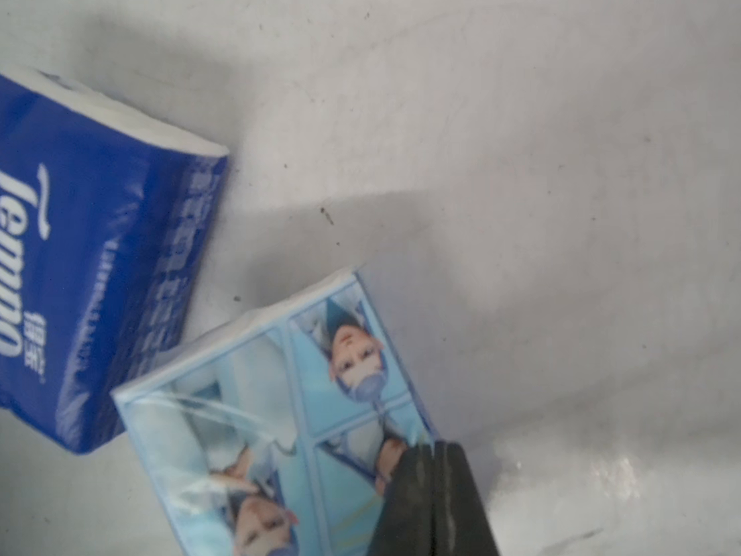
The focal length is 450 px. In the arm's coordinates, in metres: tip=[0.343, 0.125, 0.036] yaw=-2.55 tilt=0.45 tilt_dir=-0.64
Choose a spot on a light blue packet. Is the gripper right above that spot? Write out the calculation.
Light blue packet: pixel (259, 437)
Where the gripper would land: (446, 419)
Offset right in the picture ~ -0.030 m
Offset up in the picture ~ 0.013 m (measured in the arm's xy plane; from this camera angle, the point appears below the landing spot)
Picture right, in the arm's axes = (cos(yaw), sin(yaw)) = (cos(-2.55), sin(-2.55)) = (-0.830, -0.558)
Picture up, in the arm's axes = (-sin(yaw), cos(yaw)) = (0.558, -0.830)
Move = offset right * picture right + offset up * picture up = -0.030 * (-0.830, -0.558) + 0.013 * (0.558, -0.830) = (0.032, 0.006) m
New position = tip + move = (0.343, 0.125) + (0.032, 0.006) = (0.375, 0.131) m
Distance to move = sqrt(0.032**2 + 0.006**2) = 0.033 m
Lined up (within 0.02 m)? 0.033 >= 0.02, so no
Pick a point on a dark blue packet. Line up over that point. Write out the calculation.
Dark blue packet: pixel (70, 256)
Where the gripper would land: (446, 419)
Offset right in the picture ~ -0.080 m
Offset up in the picture ~ 0.041 m
Picture right, in the arm's axes = (cos(yaw), sin(yaw)) = (cos(-2.55), sin(-2.55)) = (-0.830, -0.558)
Picture up, in the arm's axes = (-sin(yaw), cos(yaw)) = (0.558, -0.830)
Move = offset right * picture right + offset up * picture up = -0.080 * (-0.830, -0.558) + 0.041 * (0.558, -0.830) = (0.089, 0.011) m
New position = tip + move = (0.343, 0.125) + (0.089, 0.011) = (0.432, 0.136) m
Distance to move = sqrt(0.089**2 + 0.011**2) = 0.090 m
Lined up before the move (within 0.02 m)? 0.090 >= 0.02, so no
